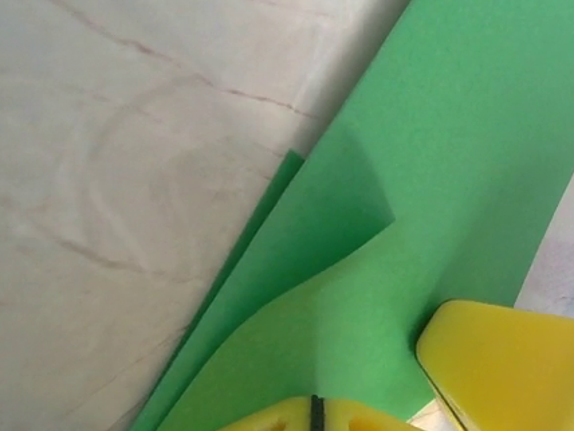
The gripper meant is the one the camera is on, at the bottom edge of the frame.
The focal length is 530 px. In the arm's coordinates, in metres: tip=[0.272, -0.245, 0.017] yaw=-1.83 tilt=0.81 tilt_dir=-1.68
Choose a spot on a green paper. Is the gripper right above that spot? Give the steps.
Green paper: pixel (464, 128)
Where the gripper would land: (305, 421)
Offset right in the picture ≈ 0.045 m
Offset up in the picture ≈ 0.047 m
Picture right, in the arm's axes = (cos(yaw), sin(yaw)) = (cos(-1.83), sin(-1.83)) = (-0.256, -0.967)
Picture up, in the arm's axes = (-sin(yaw), cos(yaw)) = (0.967, -0.256)
Move = offset right × picture right + offset up × picture up = 0.045 × (-0.256, -0.967) + 0.047 × (0.967, -0.256) = (0.034, -0.056) m
Goal = tip + move = (0.272, -0.245) + (0.034, -0.056) = (0.306, -0.301) m
Distance to move = √(0.034² + (-0.056)²) = 0.066 m
Lined up (within 0.02 m)? 0.066 ≥ 0.02, so no
